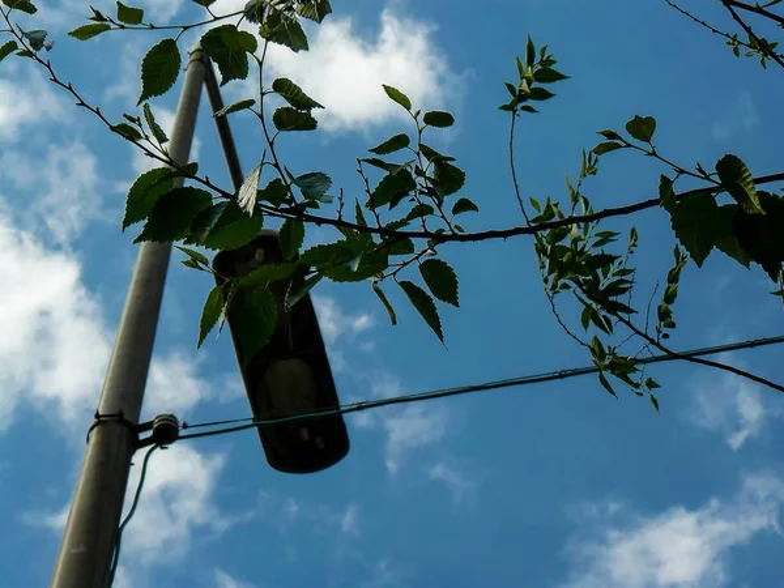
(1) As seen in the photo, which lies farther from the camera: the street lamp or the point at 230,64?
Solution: street lamp
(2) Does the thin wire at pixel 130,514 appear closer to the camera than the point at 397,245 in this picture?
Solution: nope
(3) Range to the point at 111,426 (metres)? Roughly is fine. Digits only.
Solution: 3.4
